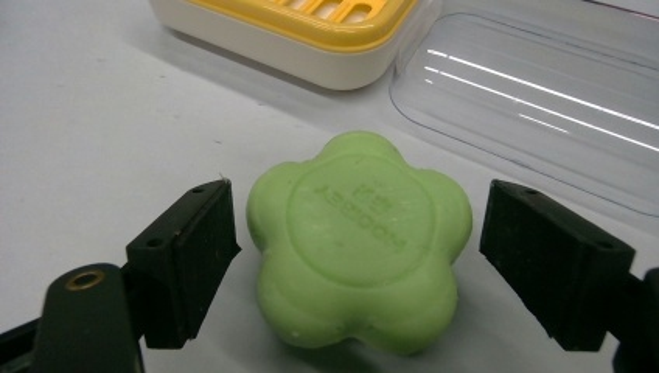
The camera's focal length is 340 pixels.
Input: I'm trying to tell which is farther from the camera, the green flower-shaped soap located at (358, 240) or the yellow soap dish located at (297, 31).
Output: the yellow soap dish
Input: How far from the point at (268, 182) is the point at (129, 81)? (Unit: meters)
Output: approx. 0.117 m
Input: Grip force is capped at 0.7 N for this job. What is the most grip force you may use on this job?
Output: The most I may use is 0.7 N.
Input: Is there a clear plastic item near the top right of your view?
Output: Yes, there is a clear plastic lid or tray there.
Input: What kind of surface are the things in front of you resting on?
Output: A plain white or light grey surface.
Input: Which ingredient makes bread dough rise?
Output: Yeast.
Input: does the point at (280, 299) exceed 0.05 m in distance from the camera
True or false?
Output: true
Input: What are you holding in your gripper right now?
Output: Nothing, the jaws look open.
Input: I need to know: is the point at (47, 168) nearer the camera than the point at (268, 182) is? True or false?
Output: false
